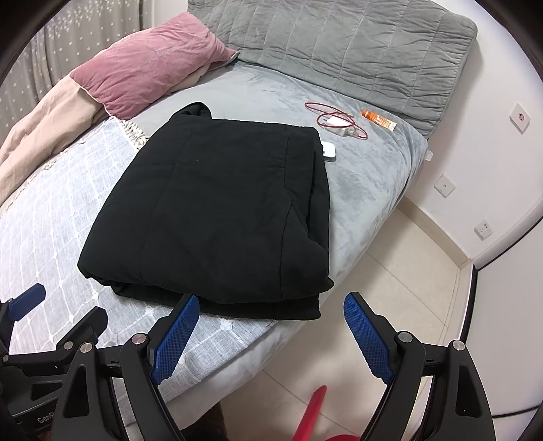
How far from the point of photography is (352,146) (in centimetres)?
50.1

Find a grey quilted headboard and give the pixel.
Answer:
[339,47]

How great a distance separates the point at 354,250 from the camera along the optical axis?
0.360 m

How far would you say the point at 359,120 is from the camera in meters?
0.588

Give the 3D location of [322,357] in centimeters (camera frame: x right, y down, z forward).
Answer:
(18.5, 43.9, 66.5)

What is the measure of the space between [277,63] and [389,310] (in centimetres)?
120.7

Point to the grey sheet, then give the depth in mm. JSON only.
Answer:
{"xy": [367, 176], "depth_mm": 445}

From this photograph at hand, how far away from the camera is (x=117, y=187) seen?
0.801 feet

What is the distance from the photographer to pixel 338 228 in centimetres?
35.7

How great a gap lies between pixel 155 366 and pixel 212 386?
0.678 ft

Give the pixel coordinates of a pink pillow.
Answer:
(149, 64)

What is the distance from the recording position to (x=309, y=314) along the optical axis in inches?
9.91

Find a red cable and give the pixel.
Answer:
(321,107)

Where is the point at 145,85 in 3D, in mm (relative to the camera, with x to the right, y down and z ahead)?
(-435, -524, 478)

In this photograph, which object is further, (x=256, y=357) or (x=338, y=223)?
(x=338, y=223)

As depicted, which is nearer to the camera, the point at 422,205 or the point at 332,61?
the point at 332,61

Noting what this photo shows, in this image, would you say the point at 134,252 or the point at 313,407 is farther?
the point at 313,407

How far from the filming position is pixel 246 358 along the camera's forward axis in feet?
0.794

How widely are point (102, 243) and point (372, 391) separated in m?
0.931

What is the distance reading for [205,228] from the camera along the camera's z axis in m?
0.233

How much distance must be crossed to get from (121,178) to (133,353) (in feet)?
0.970

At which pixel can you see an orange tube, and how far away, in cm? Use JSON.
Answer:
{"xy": [378, 119], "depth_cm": 58.6}

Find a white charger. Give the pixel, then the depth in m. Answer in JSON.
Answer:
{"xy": [339, 129], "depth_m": 0.527}
